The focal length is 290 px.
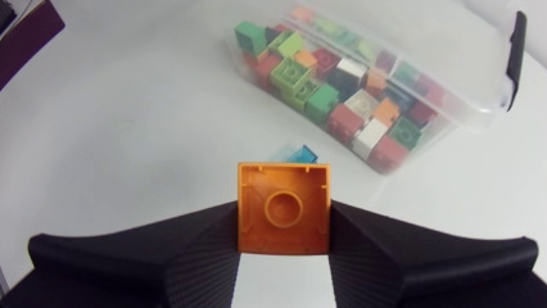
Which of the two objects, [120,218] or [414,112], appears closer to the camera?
[414,112]

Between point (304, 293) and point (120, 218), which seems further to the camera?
point (120, 218)

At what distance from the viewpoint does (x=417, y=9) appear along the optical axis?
10.37 inches

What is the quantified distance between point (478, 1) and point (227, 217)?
296 mm

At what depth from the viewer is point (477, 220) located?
267 millimetres

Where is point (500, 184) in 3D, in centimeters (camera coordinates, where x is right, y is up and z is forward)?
(27.8, -4.4, 28.1)

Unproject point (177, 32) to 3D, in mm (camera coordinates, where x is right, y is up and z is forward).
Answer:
(-150, 184, 406)

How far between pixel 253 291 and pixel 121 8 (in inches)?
20.59

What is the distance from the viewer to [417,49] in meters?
0.303

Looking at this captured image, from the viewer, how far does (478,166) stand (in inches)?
11.53

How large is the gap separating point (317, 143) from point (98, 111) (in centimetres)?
29.8

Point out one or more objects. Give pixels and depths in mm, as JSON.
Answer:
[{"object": "orange brick", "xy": [284, 208], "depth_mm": 94}]

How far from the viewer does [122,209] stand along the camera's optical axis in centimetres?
29.3

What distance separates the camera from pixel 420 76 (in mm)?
136

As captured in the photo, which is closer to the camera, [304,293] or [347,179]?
[304,293]

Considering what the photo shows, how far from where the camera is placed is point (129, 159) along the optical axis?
0.319 m

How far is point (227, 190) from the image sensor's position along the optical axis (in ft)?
0.984

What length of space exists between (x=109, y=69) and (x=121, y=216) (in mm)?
230
